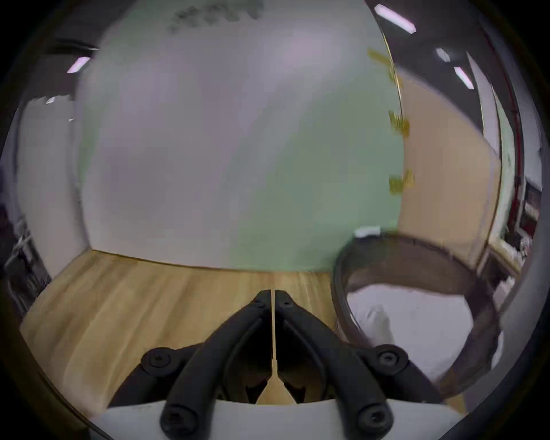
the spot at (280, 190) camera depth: 38 cm
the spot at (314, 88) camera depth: 31 cm
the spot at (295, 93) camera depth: 32 cm
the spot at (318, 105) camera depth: 32 cm
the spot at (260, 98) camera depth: 32 cm
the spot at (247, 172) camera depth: 36 cm
